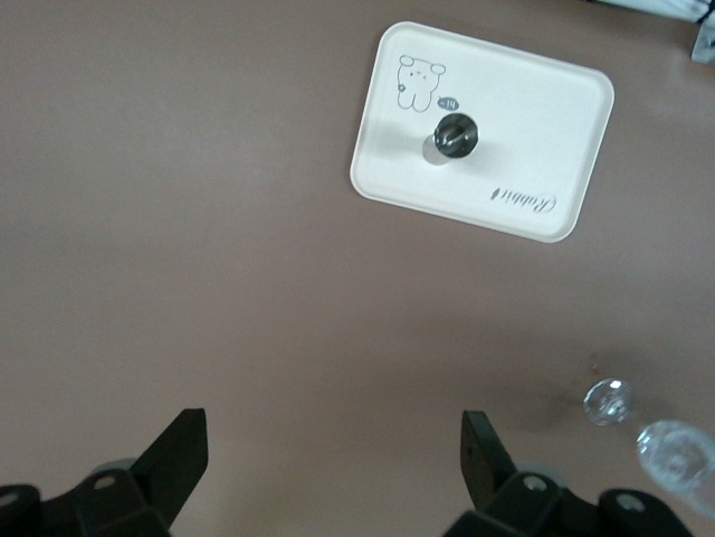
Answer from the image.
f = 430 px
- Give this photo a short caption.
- Gripper above a table with a decorated white tray
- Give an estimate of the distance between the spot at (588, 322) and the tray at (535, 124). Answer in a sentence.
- A string stretched from the spot at (588, 322) to the tray at (535, 124) would measure 28.3 centimetres.
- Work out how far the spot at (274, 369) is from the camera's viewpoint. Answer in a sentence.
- Looking through the camera, the spot at (274, 369) is about 61.3 centimetres away.
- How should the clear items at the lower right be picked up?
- Gently, as they may be fragile
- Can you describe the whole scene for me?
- Two black gripper fingers reach in from the bottom edge over a plain brownish surface. Toward the upper right is a white rectangular tray with rounded corners, a bear-like cartoon drawing and a dark, shiny round-topped object on it. Clear, glass-like items are at the lower right, and part of a pale object shows in the top right corner.
